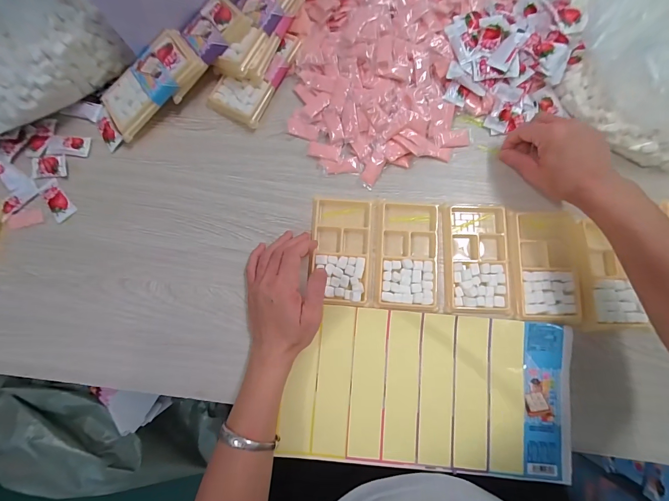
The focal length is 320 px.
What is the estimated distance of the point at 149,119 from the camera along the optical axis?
1.393 feet

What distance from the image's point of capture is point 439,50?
1.368 ft

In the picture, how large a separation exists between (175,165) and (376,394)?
0.393m

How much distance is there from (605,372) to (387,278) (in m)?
0.276

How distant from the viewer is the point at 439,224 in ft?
1.313

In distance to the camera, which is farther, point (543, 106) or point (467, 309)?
point (543, 106)

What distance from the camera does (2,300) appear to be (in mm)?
400

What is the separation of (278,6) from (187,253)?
0.335 metres

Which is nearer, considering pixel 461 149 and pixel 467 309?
pixel 467 309

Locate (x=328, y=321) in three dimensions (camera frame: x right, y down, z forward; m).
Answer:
(-0.008, 0.086, 0.385)

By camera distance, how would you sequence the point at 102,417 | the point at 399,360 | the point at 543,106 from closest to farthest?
the point at 399,360 → the point at 543,106 → the point at 102,417

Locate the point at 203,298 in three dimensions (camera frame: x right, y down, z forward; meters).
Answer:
(-0.163, 0.059, 0.395)

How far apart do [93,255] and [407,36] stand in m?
0.493

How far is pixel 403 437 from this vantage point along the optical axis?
1.204 ft

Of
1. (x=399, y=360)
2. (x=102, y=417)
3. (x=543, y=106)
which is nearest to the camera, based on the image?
(x=399, y=360)

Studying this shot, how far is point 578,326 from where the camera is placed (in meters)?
0.379

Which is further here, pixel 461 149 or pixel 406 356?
pixel 461 149

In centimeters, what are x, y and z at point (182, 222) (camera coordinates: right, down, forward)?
(-19.7, -3.7, 41.3)

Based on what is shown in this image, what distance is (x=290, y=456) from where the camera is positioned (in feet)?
1.180

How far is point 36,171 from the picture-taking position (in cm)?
43.3

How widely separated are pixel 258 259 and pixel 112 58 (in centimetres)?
33.5

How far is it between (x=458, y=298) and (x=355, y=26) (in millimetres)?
364

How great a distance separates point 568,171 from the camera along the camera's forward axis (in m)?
0.337
